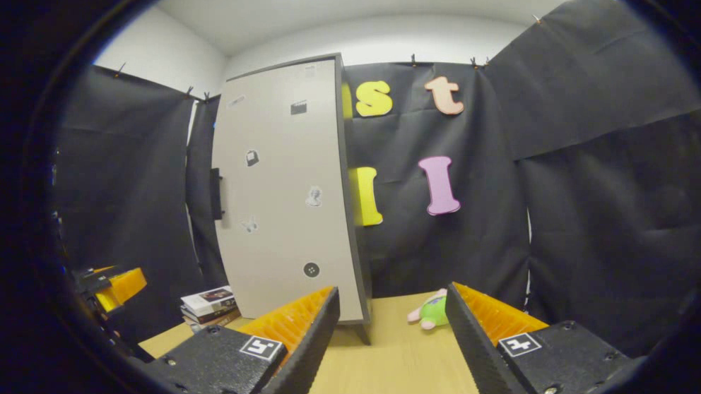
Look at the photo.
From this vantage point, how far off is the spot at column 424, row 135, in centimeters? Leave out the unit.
109.7
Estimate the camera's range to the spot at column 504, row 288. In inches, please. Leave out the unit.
38.2
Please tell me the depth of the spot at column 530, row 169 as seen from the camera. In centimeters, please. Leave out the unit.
85.7
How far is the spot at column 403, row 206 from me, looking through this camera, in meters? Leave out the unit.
1.097
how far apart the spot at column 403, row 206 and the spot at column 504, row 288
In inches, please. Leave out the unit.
32.1
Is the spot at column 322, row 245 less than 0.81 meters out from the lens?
yes
